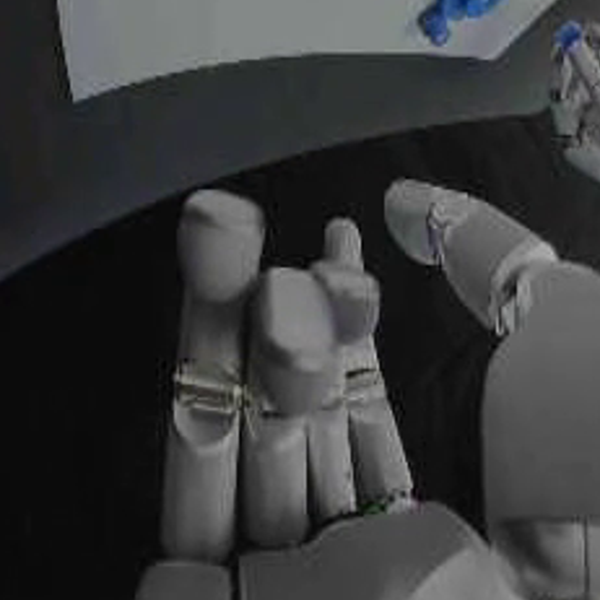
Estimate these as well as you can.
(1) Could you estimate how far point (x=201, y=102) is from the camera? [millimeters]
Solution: Its depth is about 225 millimeters.
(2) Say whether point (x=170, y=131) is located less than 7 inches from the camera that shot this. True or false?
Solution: False
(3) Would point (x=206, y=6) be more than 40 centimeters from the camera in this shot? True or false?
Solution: False
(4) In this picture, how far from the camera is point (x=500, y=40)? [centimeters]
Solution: The depth is 29.3 centimeters.
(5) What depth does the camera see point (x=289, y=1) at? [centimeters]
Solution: Depth: 17.3 centimeters.
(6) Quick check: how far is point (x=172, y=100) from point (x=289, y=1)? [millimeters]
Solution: Just about 85 millimeters.
